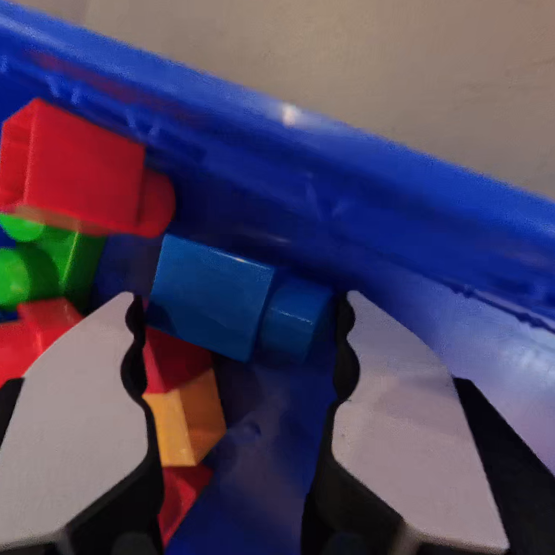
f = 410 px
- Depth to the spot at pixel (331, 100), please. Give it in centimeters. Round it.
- Looks like 16 cm.
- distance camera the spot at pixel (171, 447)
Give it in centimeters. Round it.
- 15 cm, roughly.
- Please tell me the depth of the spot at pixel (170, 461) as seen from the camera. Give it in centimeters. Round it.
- The spot at pixel (170, 461) sits about 15 cm away.
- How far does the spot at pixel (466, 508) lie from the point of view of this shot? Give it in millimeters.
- The spot at pixel (466, 508) sits about 63 mm away.
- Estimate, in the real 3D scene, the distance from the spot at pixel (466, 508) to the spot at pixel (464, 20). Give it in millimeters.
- Roughly 151 mm in a straight line.
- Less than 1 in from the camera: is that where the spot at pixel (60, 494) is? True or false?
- false
